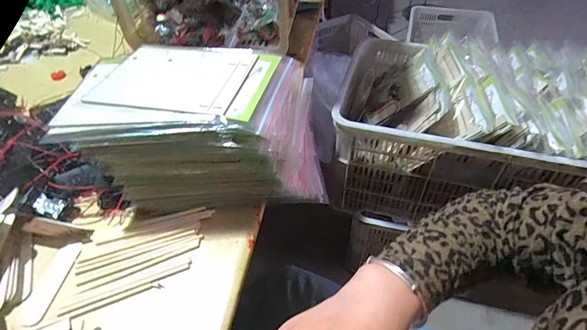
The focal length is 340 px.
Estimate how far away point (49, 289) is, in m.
0.407
